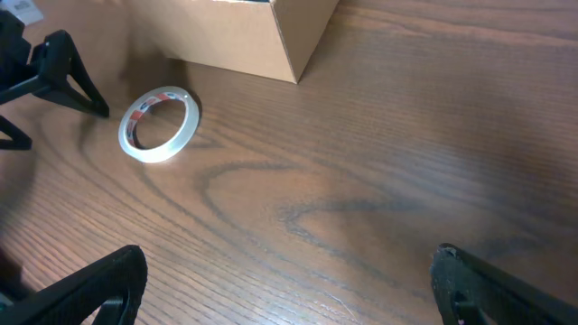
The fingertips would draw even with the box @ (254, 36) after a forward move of 22.6 centimeters.
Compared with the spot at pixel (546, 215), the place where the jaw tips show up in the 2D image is lower.
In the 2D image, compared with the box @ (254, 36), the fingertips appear lower.
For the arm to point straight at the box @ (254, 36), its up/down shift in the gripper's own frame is 6.4 centimeters up.
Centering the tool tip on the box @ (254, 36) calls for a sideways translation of 3.2 centimeters to the left.
